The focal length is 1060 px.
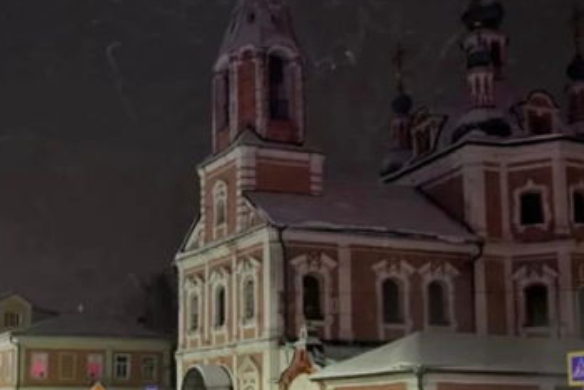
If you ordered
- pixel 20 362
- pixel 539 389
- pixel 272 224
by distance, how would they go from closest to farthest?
1. pixel 539 389
2. pixel 272 224
3. pixel 20 362

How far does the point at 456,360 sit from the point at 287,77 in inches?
767

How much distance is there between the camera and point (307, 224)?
4264cm

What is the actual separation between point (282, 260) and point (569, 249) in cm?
1344

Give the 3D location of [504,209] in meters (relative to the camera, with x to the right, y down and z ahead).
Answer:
(9.52, 0.66, 48.16)

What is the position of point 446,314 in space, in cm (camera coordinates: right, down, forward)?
(669, 519, 4617)

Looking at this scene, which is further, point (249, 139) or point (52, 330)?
point (52, 330)

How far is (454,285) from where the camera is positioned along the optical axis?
4660 centimetres

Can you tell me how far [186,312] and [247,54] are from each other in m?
12.3

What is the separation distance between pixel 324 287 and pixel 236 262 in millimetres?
4141

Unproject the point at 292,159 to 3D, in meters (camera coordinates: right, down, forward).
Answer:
(0.03, -1.57, 46.54)

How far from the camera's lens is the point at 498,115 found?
50.0 metres

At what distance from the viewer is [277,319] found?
41204 millimetres

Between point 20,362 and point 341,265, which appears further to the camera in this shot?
point 20,362

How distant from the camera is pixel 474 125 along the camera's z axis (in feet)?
163

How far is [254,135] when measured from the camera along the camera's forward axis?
150ft

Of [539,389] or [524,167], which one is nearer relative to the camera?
[539,389]

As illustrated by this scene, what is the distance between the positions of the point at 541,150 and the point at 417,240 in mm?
7389

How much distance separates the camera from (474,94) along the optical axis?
2002 inches

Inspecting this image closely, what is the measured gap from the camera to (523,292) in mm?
47201

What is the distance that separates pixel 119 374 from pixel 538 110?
2689 cm

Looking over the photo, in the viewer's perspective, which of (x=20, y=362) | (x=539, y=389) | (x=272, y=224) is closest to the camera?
(x=539, y=389)

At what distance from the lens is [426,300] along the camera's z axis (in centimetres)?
4551
